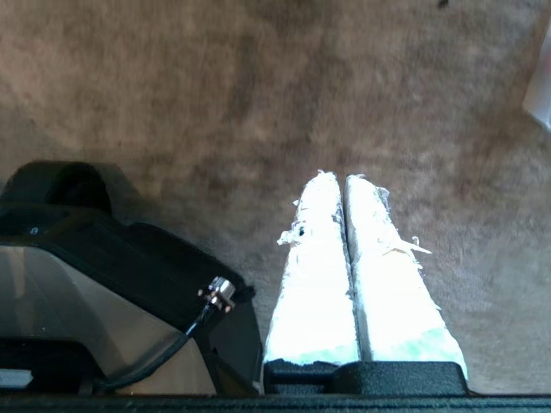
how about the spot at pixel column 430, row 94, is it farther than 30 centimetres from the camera Yep.
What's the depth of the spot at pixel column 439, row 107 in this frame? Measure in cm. 45.0 centimetres.
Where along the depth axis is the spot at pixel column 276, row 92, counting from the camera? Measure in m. 0.468 metres.
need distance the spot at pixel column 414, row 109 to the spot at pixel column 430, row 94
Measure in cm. 2.6 centimetres.
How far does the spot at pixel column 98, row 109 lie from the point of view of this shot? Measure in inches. 19.9 inches.
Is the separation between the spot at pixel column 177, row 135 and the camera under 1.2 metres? Yep.
